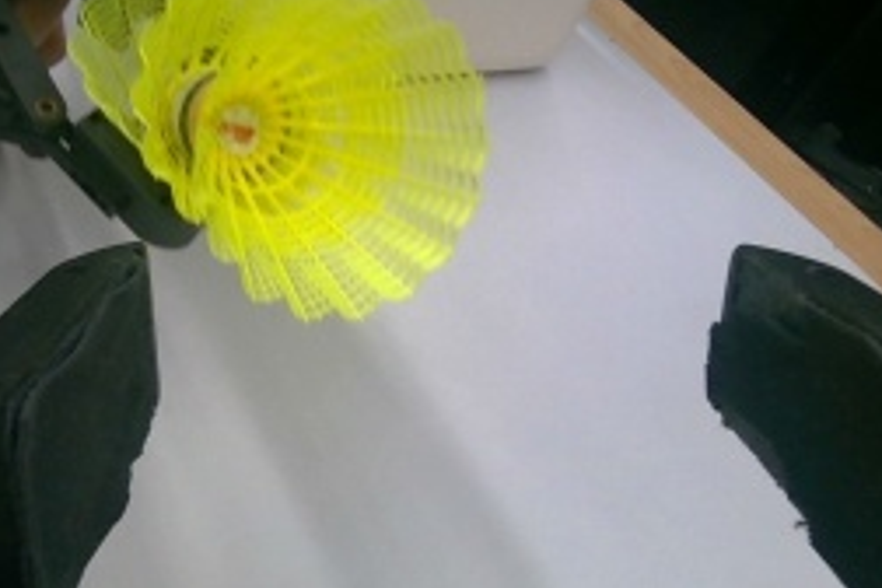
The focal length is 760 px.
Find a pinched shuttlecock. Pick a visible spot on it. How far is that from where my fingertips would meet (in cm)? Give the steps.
Where the fingertips would meet: pixel (429, 296), depth ≈ 11.2 cm
Pinched shuttlecock: pixel (285, 82), depth ≈ 18.8 cm
Forward = object depth - fingertip depth = 18.8 - 11.2 = 7.6 cm
Right of the fingertips ≈ -2.9 cm
Down from the fingertips ≈ -4.7 cm
Straight-line distance = √(forward² + right² + down²) = √(7.6² + (-2.9)² + (-4.7)²) = 9.4 cm
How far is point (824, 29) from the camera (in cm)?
138.0
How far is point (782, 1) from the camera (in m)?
1.418
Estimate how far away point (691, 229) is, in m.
0.396
